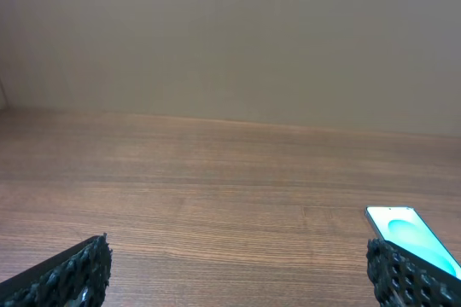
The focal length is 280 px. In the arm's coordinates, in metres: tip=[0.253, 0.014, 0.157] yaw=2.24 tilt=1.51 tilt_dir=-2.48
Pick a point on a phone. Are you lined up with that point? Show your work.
Phone: pixel (400, 227)
Going straight down, the gripper lands: below the image
Error right in the image ≈ 0.209 m
Error up in the image ≈ 0.192 m
Image right, in the arm's axes = (cos(yaw), sin(yaw)) = (cos(2.24), sin(2.24)) = (-0.620, 0.784)
Image up, in the arm's axes = (-sin(yaw), cos(yaw)) = (-0.784, -0.620)
Move = error right × image right + error up × image up = 0.209 × (-0.620, 0.784) + 0.192 × (-0.784, -0.620) = (-0.280, 0.045) m
Target = tip + move = (0.253, 0.014) + (-0.280, 0.045) = (-0.027, 0.059) m
Length of the move = √((-0.280)² + 0.045²) = 0.284 m
Lined up (within 0.02 m)? 0.284 ≥ 0.02, so no
